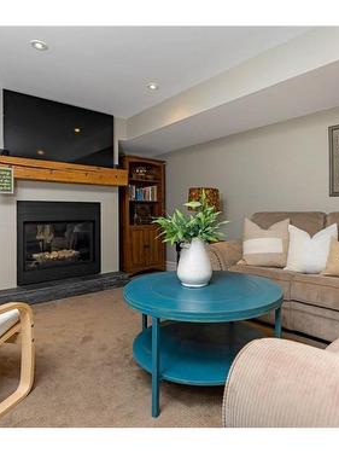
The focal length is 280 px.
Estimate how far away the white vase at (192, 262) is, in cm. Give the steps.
Edges: (194, 238), (194, 287)
Physical span ~ 29.1 cm
Span in the image = 287 - 238 = 49 px
Depth = focal length * physical span / span in the image = 280 * 29.1 / 49 = 166.3 cm
